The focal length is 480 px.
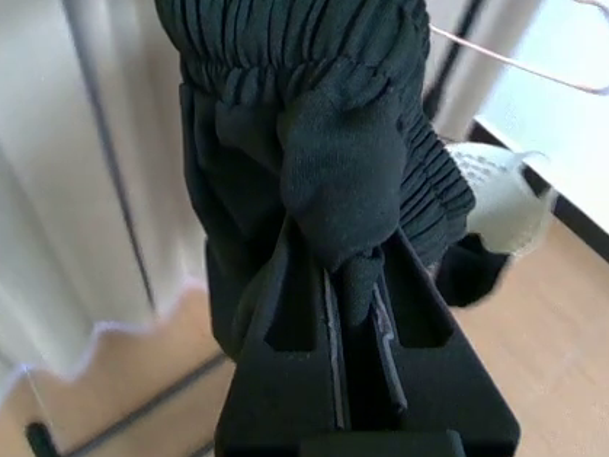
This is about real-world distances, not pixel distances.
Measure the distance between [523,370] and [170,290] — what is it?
994 mm

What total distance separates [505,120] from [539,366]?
80.2 cm

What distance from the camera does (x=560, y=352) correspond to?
4.518 ft

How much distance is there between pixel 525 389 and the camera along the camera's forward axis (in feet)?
4.26

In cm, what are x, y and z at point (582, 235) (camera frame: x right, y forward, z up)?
(93.7, 160.0, -2.2)

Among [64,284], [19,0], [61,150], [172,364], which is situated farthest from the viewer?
[172,364]

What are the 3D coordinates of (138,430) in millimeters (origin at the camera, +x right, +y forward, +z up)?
(-394, 1121, -478)

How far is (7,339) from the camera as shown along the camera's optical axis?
0.95 metres

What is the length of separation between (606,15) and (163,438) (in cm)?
153.9

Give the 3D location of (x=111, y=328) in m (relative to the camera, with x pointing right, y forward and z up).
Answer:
(-0.473, 1.157, -0.243)

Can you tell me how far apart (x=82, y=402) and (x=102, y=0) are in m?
0.94

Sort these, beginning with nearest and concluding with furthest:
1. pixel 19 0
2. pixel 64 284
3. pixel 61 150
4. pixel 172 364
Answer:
1. pixel 19 0
2. pixel 61 150
3. pixel 64 284
4. pixel 172 364

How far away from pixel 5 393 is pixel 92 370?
18.9cm

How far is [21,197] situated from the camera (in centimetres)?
71.5

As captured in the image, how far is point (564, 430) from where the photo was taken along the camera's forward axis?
1242 mm

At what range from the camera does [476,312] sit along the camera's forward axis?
4.718ft

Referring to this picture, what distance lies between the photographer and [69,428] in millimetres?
1100

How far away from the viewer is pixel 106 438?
109.9cm

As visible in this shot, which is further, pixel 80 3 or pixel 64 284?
pixel 64 284

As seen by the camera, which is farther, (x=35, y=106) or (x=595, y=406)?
(x=595, y=406)

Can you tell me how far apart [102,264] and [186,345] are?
1.318 feet

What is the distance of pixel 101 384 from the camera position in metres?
1.17

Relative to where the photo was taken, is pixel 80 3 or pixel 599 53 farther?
pixel 599 53
